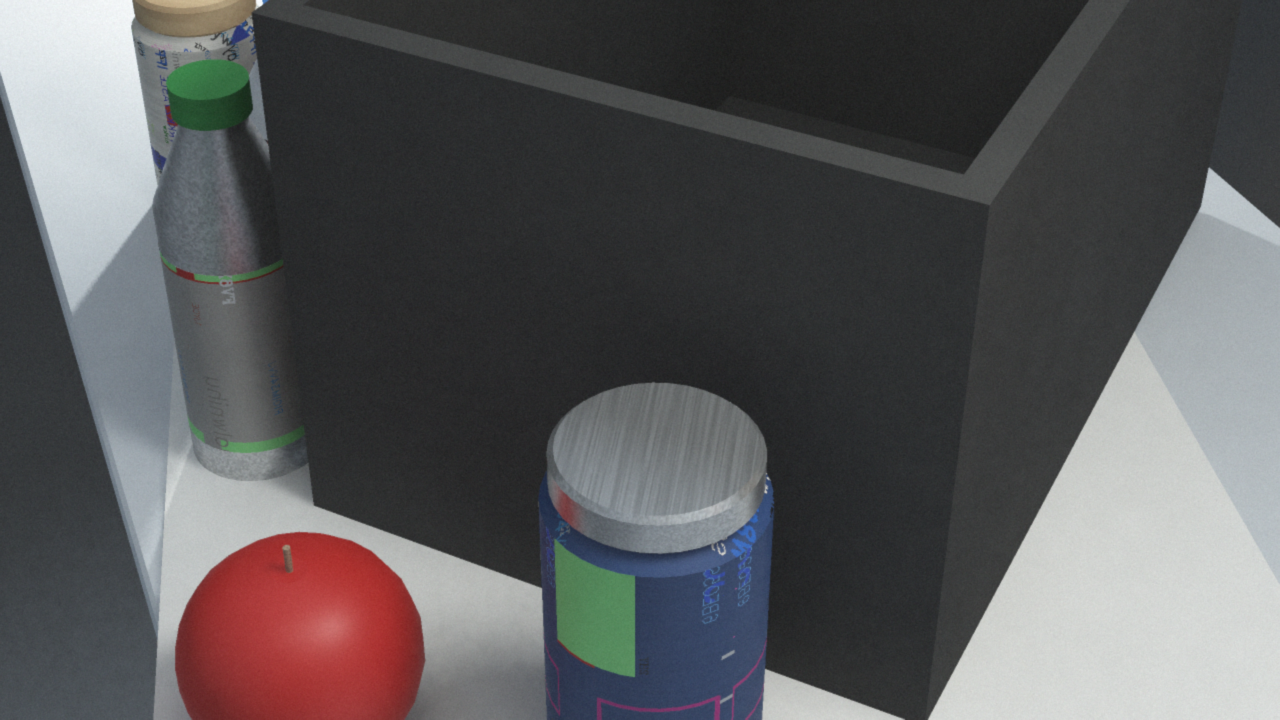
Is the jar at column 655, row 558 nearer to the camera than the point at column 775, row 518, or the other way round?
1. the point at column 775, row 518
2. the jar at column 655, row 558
2
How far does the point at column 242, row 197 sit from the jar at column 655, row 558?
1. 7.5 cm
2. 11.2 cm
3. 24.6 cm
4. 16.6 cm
3
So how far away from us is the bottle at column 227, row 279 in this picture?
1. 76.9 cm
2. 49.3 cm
1
